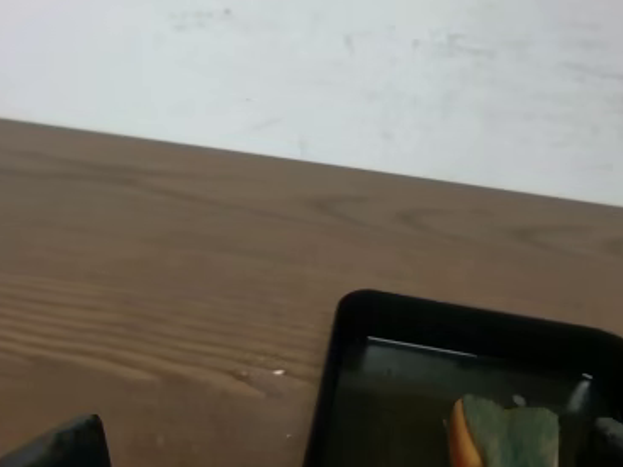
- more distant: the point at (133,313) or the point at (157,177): the point at (157,177)
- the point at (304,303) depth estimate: 39 centimetres
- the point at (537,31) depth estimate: 52 centimetres
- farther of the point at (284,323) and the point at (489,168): the point at (489,168)
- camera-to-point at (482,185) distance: 60 centimetres
